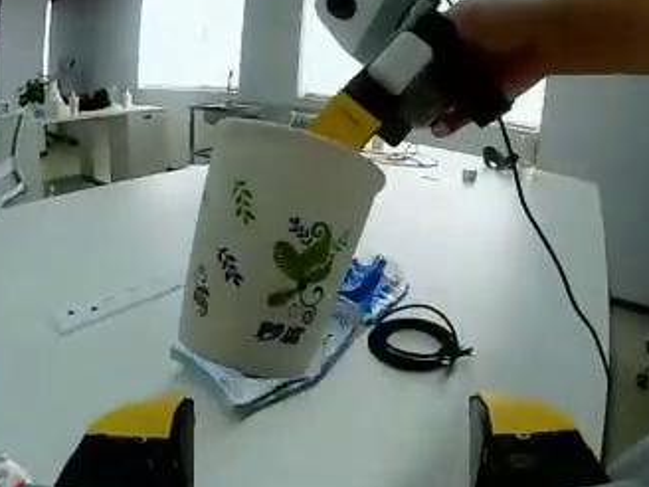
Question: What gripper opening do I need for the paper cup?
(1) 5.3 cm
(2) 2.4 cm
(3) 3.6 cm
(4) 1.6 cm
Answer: (1) 5.3 cm

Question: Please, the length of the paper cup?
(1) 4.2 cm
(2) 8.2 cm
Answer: (2) 8.2 cm

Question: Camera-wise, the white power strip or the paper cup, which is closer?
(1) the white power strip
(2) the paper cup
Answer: (2) the paper cup

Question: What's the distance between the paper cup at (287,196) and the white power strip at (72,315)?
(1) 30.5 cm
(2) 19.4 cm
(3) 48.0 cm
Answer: (3) 48.0 cm

